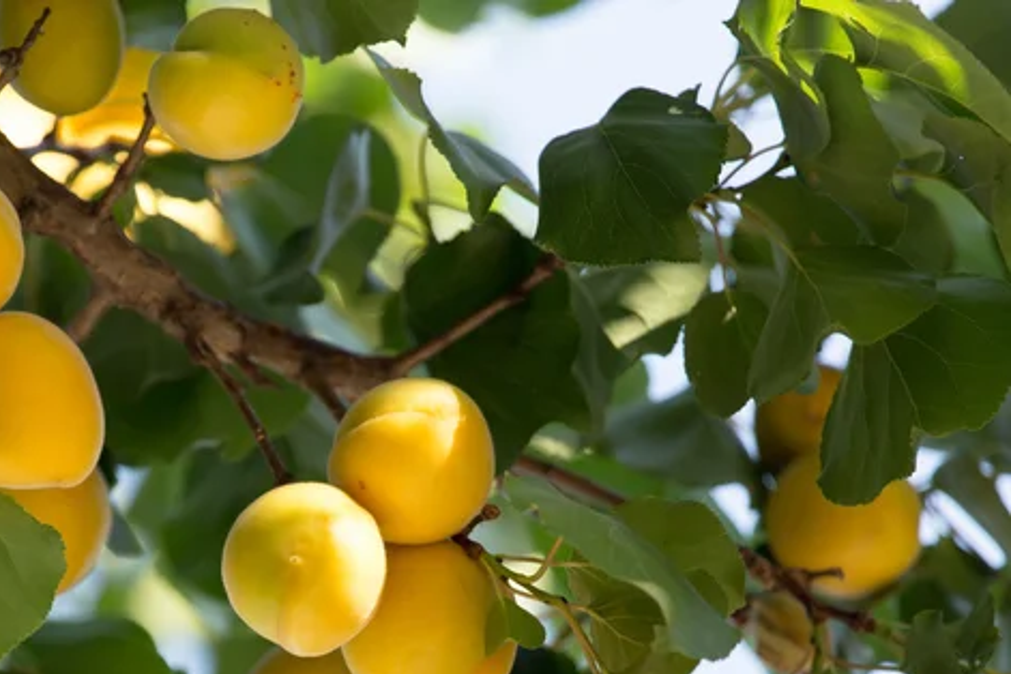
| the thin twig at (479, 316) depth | 30 inches |
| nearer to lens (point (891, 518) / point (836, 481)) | point (836, 481) |
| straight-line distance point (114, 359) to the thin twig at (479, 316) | 5 inches |
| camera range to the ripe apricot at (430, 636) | 25 inches |
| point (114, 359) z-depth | 32 inches |
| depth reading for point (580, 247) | 27 inches |
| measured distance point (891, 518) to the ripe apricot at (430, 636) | 9 inches |
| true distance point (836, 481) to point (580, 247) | 4 inches |
